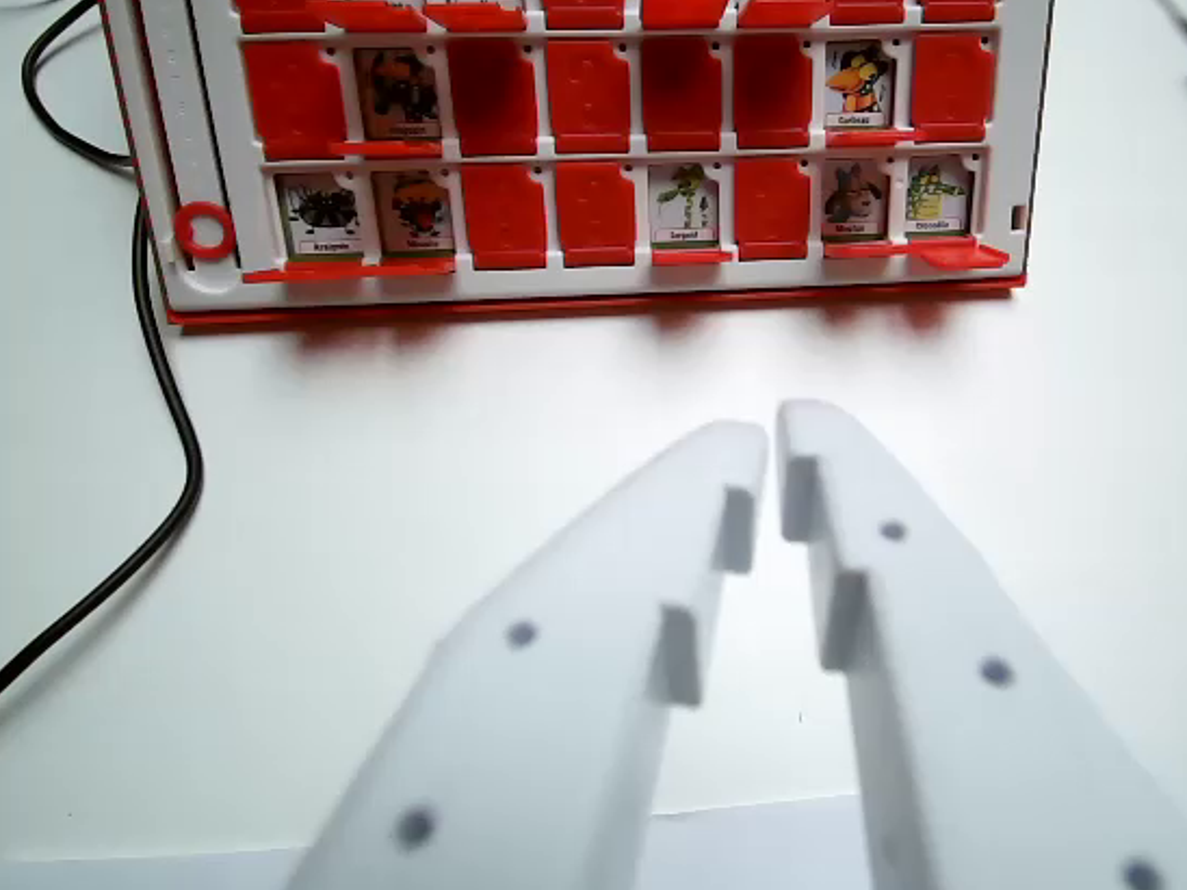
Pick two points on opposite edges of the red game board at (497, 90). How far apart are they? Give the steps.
Physical span ~ 30.5 cm
Edge pixels: (124, 90), (1040, 90)
Span in the image = 1040 - 124 = 916 px
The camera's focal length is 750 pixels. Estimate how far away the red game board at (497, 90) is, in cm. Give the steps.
Depth = focal length * physical span / span in the image = 750 * 30.5 / 916 = 25.0 cm
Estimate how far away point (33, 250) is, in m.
0.280
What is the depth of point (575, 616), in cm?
6.5
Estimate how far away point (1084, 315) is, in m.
0.289
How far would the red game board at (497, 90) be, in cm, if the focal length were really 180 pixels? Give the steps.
Depth = focal length * physical span / span in the image = 180 * 30.5 / 916 = 6.0 cm
